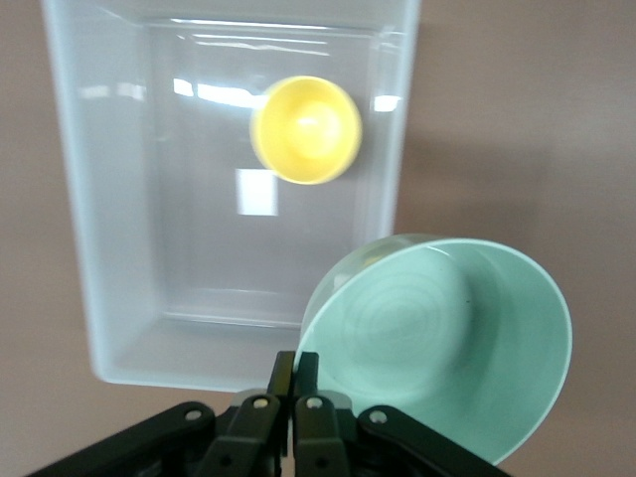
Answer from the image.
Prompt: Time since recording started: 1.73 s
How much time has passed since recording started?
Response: 1.73 s

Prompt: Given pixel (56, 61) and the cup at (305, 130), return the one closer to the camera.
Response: pixel (56, 61)

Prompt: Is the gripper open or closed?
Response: Closed on the cup's rim

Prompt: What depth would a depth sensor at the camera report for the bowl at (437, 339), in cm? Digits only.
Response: 19.2

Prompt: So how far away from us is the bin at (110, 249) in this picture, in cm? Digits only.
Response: 33.8

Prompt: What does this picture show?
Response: A black robot gripper holds a mint green cup beside a clear plastic bin with a yellow cup in it, on a brownish surface.

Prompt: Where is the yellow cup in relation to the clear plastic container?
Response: The yellow cup is inside the clear plastic container.

